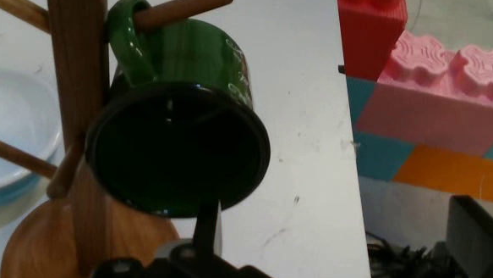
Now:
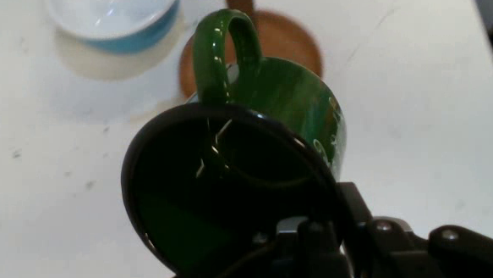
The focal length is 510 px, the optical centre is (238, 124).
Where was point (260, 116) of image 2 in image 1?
moved
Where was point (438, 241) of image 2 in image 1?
on the gripper
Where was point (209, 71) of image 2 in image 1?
moved
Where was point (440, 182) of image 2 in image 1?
out of view
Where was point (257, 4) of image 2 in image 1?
hidden
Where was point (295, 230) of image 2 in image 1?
on the gripper
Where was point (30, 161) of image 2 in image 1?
out of view
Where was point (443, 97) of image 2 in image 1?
out of view
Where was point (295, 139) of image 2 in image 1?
moved
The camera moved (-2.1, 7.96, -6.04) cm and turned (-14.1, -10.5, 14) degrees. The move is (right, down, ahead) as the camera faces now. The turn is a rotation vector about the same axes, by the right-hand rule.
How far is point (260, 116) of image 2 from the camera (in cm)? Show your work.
In image 1: it moved, so can't triangulate
Estimated depth ≈ 15.7 cm
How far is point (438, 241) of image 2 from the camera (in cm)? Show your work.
In image 1: it moves with the camera, so can't triangulate
Estimated depth ≈ 13.4 cm
